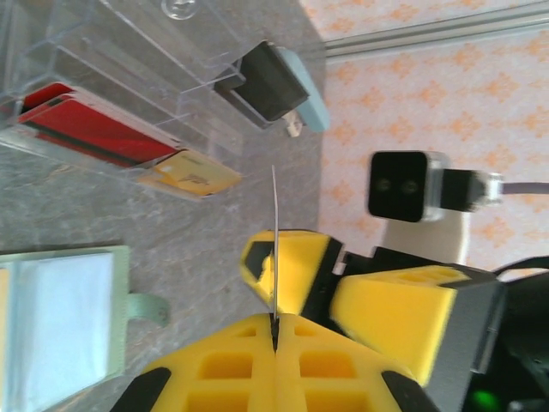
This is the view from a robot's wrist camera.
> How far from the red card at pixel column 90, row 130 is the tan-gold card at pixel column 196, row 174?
10.3 cm
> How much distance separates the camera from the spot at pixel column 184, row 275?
34.5 cm
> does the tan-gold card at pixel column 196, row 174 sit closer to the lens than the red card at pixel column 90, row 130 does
No
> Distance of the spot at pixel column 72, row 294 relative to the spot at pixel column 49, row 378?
5.3 cm
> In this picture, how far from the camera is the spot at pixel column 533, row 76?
61.5 cm
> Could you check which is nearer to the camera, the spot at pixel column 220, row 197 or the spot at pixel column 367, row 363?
The spot at pixel column 367, row 363
